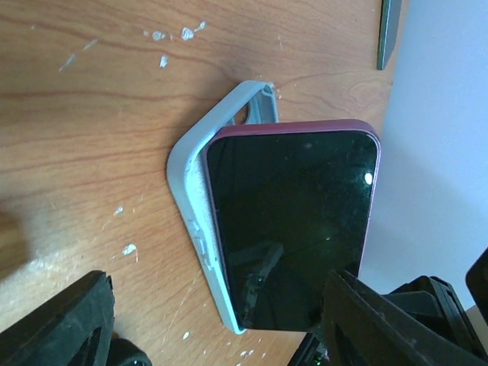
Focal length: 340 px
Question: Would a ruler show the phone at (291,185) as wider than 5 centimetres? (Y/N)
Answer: Y

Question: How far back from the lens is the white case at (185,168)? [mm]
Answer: 132 millimetres

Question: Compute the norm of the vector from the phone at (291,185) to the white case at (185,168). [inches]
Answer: 1.8 inches

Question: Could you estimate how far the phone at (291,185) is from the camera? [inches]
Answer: 5.7 inches

